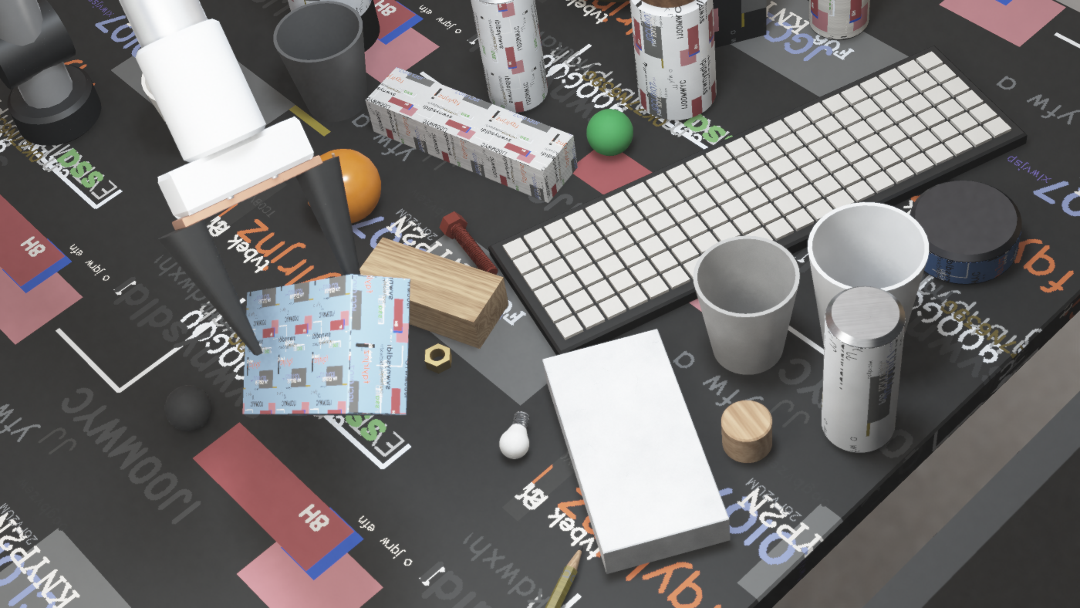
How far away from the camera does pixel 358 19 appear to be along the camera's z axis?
4.686 ft

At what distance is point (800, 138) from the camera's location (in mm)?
1374

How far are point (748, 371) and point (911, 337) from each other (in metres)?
0.128

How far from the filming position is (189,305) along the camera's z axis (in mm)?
1354

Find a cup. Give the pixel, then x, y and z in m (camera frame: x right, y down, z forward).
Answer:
(747,289), at (0.158, -0.011, 1.254)

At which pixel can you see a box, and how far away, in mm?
(635,452), 1178 mm

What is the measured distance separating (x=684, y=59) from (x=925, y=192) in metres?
0.227

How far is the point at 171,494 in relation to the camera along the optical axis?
48.69 inches

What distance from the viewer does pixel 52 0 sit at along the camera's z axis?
1.627 m

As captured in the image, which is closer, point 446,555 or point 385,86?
point 446,555

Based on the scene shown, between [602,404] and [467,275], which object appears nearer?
[602,404]

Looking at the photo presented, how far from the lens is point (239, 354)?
131.5cm

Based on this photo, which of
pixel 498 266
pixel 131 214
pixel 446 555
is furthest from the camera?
pixel 131 214

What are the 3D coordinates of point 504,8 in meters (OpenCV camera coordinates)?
(-0.030, -0.243, 1.354)

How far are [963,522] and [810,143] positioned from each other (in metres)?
0.620

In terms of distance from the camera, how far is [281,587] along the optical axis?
46.26 inches

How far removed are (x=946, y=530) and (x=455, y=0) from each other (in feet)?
2.961

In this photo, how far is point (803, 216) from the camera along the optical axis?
131.7cm

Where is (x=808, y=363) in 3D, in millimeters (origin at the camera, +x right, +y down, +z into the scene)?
(204, 45, 1247)
